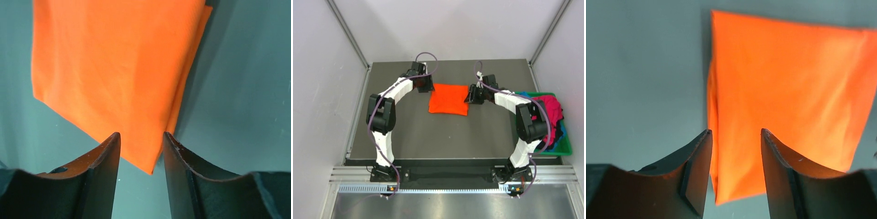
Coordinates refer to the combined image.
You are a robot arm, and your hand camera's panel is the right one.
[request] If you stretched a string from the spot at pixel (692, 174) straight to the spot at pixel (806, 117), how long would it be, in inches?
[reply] roughly 6.9 inches
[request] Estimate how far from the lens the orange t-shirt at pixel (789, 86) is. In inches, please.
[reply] The depth is 8.1 inches.
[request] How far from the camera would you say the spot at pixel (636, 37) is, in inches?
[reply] Maybe 6.5 inches.
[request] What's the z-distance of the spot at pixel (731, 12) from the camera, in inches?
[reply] Somewhere near 7.3 inches.
